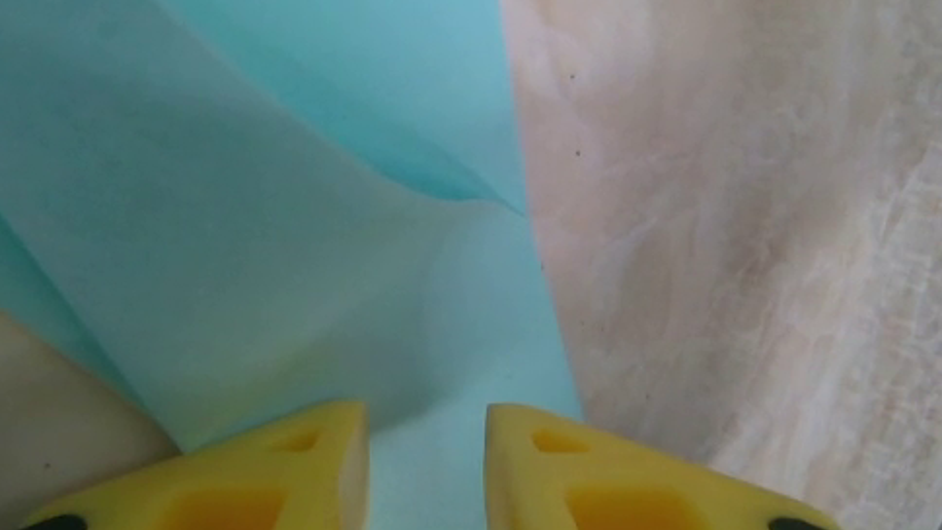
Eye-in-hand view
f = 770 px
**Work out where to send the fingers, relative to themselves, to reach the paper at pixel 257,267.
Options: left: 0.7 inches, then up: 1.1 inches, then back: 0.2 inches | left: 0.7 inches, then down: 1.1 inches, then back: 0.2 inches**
left: 0.7 inches, then up: 1.1 inches, then back: 0.2 inches

